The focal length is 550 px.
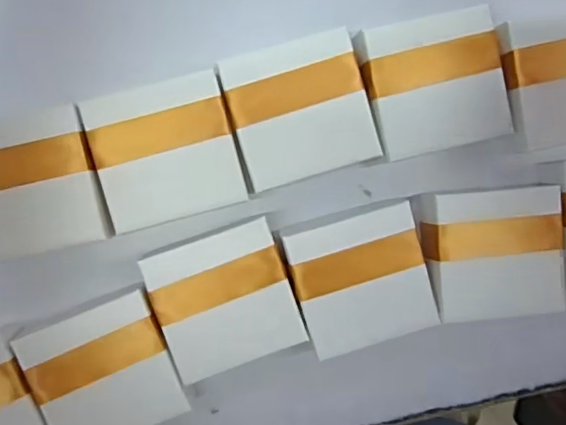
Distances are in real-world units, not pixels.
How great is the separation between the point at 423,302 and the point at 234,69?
157 mm

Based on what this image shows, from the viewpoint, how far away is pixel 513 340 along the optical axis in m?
0.34

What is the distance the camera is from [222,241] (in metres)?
0.29

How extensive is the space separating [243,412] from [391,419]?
0.289 feet

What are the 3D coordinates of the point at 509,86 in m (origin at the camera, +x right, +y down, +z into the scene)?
(0.120, -0.067, 0.293)

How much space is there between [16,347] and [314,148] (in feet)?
0.60

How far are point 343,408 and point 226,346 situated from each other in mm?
87

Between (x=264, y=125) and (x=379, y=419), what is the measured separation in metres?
0.18

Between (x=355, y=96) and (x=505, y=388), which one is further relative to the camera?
(x=505, y=388)

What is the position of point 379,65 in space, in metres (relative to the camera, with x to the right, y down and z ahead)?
(0.050, -0.076, 0.284)

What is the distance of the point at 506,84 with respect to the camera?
292 millimetres

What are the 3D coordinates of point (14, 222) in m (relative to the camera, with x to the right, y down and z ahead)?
(-0.132, 0.005, 0.272)

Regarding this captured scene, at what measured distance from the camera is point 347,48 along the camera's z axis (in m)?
0.28

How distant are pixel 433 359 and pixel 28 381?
0.745ft

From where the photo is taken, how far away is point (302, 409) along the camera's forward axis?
324 mm

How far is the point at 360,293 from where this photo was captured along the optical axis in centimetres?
29.5

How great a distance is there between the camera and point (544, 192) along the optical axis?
301mm

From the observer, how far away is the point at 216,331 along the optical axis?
289 mm

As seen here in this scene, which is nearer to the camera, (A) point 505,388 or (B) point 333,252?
(B) point 333,252

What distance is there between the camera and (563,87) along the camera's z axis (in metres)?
0.28
